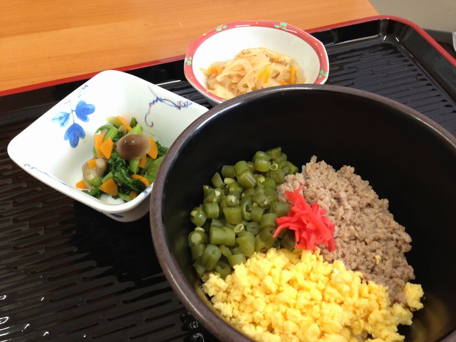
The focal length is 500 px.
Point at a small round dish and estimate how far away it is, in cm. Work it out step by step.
Position in the image: (253, 38)
Endpoints: (185, 55), (323, 46)
Span in pixels = sqrt((323 - 185)^2 + (55 - 46)^2) = 138 px
Actual span ≈ 10.3 cm
Depth = focal length * actual span / span in pixels = 500 * 10.3 / 138 = 37.3 cm
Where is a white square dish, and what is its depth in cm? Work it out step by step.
Position in the image: (79, 127)
Endpoints: (24, 168), (180, 96)
Span in pixels = sqrt((180 - 24)^2 + (168 - 96)^2) = 172 px
Actual span ≈ 11.0 cm
Depth = focal length * actual span / span in pixels = 500 * 11.0 / 172 = 32.0 cm
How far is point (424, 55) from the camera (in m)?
0.38
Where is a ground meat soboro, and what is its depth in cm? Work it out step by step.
Position in the image: (356, 225)
Endpoints: (307, 163), (404, 303)
Span in pixels = sqrt((404 - 307)^2 + (303 - 163)^2) = 170 px
Actual span ≈ 9.1 cm
Depth = focal length * actual span / span in pixels = 500 * 9.1 / 170 = 26.8 cm
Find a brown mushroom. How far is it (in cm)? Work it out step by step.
Position in the image: (133, 146)
Endpoints: (116, 149), (150, 142)
Span in pixels = sqrt((150 - 116)^2 + (149 - 142)^2) = 35 px
Actual span ≈ 2.1 cm
Depth = focal length * actual span / span in pixels = 500 * 2.1 / 35 = 30.0 cm
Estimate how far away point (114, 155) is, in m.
0.31
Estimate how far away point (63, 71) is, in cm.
39.3
